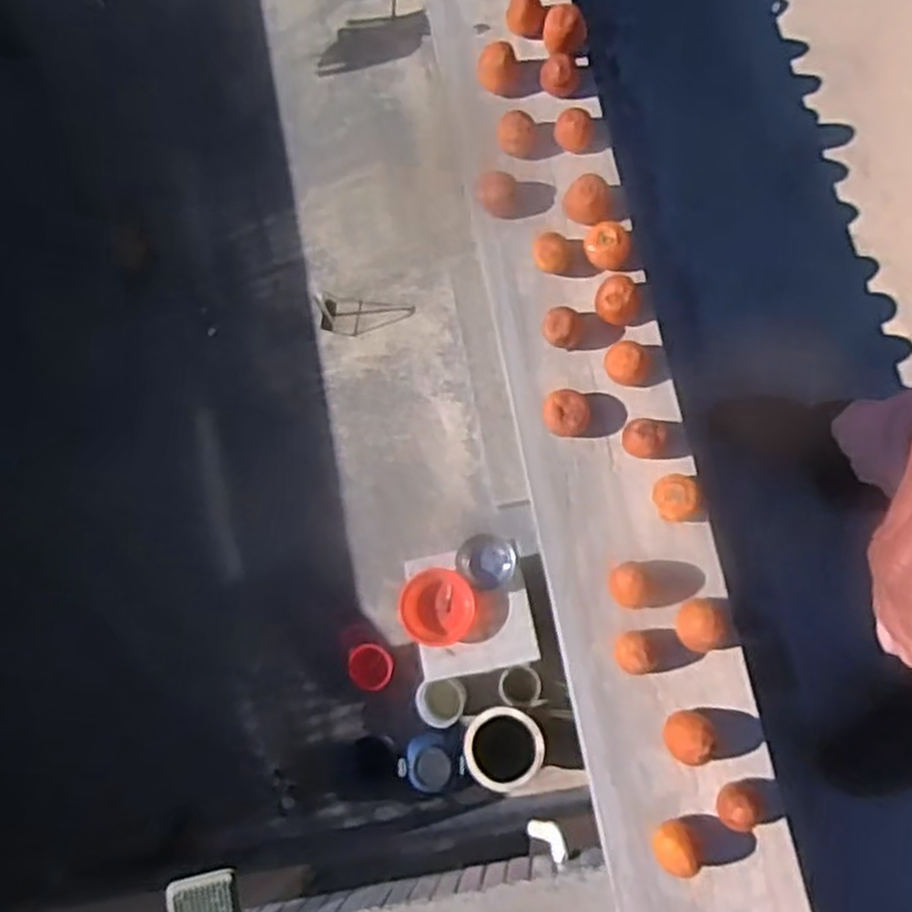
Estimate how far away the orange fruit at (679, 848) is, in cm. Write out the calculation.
Edge pixels: (678, 818), (678, 878)
Physical span ≈ 6.2 cm
Span in pixels = 878 − 818 = 60 px
Focal length ≈ 800 px
Depth = focal length × physical span ÷ span in pixels = 800 × 6.2 ÷ 60 = 82.7 cm
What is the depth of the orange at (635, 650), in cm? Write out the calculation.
Edge pixels: (613, 655), (656, 655)
Physical span ≈ 4.7 cm
Span in pixels = 656 − 613 = 43 px
Depth = focal length × physical span ÷ span in pixels = 800 × 4.7 ÷ 43 = 87.4 cm
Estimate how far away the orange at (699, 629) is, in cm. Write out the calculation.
Edge pixels: (702, 598), (702, 654)
Physical span ≈ 6.0 cm
Span in pixels = 654 − 598 = 56 px
Depth = focal length × physical span ÷ span in pixels = 800 × 6.0 ÷ 56 = 85.7 cm
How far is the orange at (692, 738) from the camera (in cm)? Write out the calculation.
Edge pixels: (689, 709), (689, 766)
Physical span ≈ 5.9 cm
Span in pixels = 766 − 709 = 57 px
Depth = focal length × physical span ÷ span in pixels = 800 × 5.9 ÷ 57 = 82.8 cm
